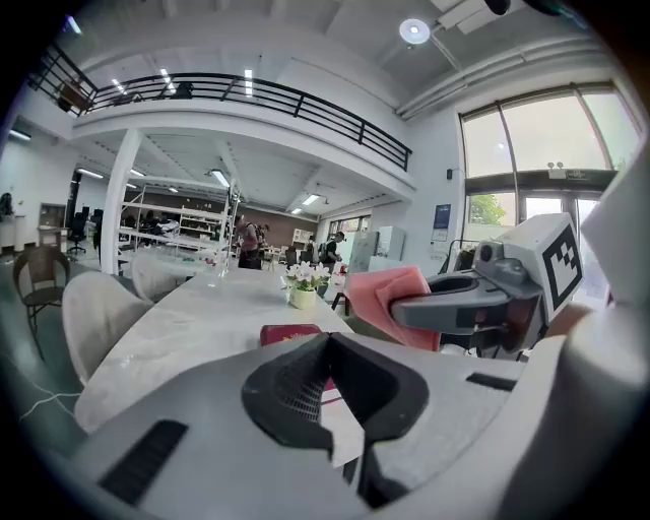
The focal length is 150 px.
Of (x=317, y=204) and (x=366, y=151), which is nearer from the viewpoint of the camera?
(x=366, y=151)

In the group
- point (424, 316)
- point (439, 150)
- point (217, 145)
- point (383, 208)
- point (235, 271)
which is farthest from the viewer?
point (383, 208)

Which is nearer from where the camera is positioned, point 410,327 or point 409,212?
point 410,327

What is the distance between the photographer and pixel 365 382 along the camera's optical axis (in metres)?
0.068

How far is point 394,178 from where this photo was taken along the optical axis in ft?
8.945

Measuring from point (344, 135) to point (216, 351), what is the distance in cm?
336.9

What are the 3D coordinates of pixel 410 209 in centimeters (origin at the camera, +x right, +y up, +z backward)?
(183.4, 104.3, -298.7)

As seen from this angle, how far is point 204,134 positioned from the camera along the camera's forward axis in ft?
5.154

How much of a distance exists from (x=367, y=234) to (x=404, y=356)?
3.711m

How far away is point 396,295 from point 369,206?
14.491ft

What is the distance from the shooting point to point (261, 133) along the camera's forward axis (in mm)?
1769

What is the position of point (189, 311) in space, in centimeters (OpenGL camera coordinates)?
(-43.3, -17.0, -38.0)

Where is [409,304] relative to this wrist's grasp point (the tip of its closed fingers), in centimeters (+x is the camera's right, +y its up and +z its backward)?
(6.8, 1.1, -1.6)

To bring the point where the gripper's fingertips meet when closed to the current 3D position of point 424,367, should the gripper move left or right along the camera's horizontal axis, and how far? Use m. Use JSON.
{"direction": "right", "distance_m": 0.033}

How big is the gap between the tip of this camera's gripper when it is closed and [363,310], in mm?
58

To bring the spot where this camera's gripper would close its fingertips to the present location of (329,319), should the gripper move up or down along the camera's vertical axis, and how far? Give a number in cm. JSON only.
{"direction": "down", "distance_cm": 19.0}

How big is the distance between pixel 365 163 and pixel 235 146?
2537 mm

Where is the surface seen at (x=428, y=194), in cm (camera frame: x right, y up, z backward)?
(205.0, 127.5, -262.0)

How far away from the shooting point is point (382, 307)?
0.477ft

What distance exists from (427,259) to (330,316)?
266.9cm

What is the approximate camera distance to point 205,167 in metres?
3.017

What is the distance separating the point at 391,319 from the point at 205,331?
44.8cm

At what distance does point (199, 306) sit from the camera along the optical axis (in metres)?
0.429

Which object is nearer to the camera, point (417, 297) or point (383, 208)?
point (417, 297)

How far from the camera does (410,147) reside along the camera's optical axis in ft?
9.837

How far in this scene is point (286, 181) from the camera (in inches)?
150.93

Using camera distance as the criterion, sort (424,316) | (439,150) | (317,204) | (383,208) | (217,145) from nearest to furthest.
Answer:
(424,316) → (217,145) → (439,150) → (383,208) → (317,204)
